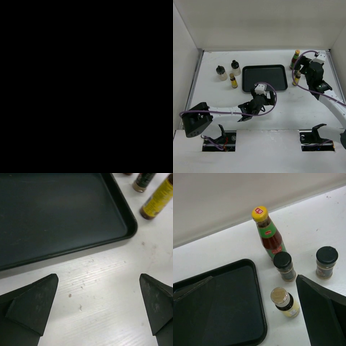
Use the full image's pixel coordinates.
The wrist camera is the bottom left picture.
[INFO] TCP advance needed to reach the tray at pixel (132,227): 181 mm.
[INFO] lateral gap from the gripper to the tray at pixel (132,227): Right by 72 mm.
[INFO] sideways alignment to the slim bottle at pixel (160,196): Right by 129 mm.
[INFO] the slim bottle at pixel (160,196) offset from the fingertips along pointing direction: 214 mm.
